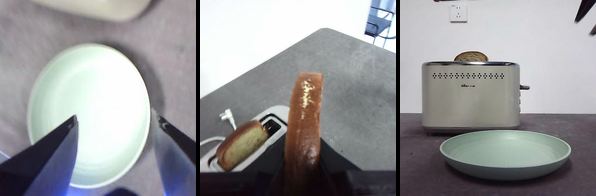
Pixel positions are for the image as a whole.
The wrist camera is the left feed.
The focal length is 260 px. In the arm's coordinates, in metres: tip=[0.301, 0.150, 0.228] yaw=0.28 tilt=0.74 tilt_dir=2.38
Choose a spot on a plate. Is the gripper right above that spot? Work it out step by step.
Plate: pixel (89, 113)
Spot straight below the gripper: (187, 132)
Offset right in the picture ≈ -0.144 m
Offset up in the picture ≈ 0.028 m
Picture right, in the arm's axes = (cos(yaw), sin(yaw)) = (cos(0.28), sin(0.28)) = (0.961, 0.276)
Picture up, in the arm's axes = (-sin(yaw), cos(yaw)) = (-0.276, 0.961)
Move = offset right × picture right + offset up × picture up = -0.144 × (0.961, 0.276) + 0.028 × (-0.276, 0.961) = (-0.146, -0.013) m
New position = tip + move = (0.301, 0.150) + (-0.146, -0.013) = (0.155, 0.137) m
Distance to move = √((-0.146)² + (-0.013)²) = 0.147 m
Lined up (within 0.02 m)? 0.147 ≥ 0.02, so no
